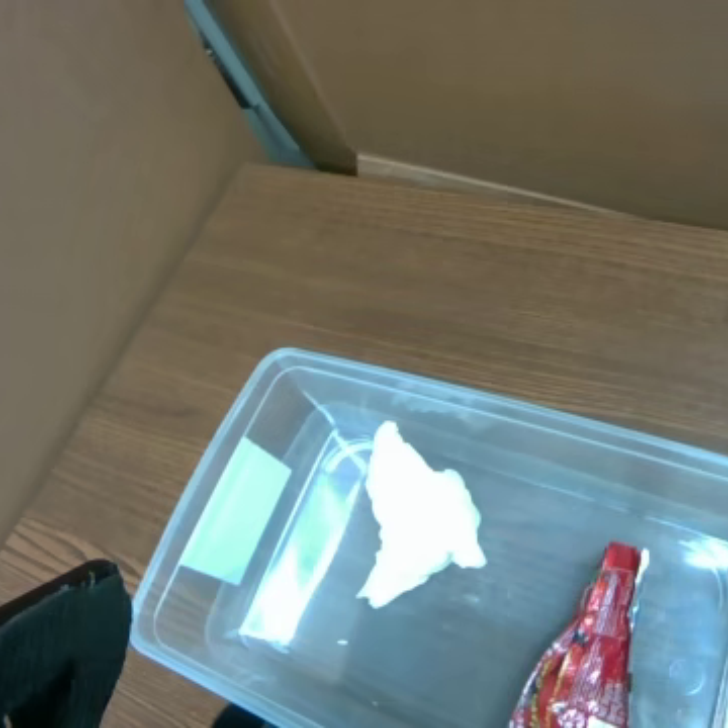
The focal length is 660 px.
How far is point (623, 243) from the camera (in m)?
0.513
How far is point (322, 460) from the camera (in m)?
0.472
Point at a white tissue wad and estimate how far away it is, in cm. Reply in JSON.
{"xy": [423, 506], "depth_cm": 39.3}
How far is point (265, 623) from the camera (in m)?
0.426
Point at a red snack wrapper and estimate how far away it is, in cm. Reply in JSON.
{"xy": [575, 696], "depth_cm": 34.4}
